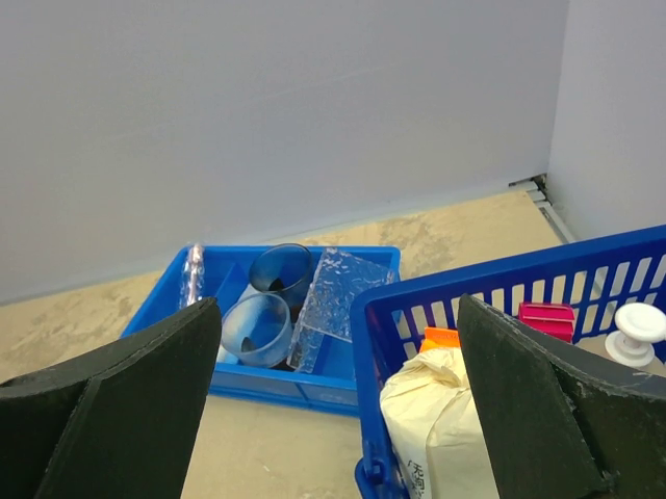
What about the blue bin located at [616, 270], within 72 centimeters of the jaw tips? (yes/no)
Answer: yes
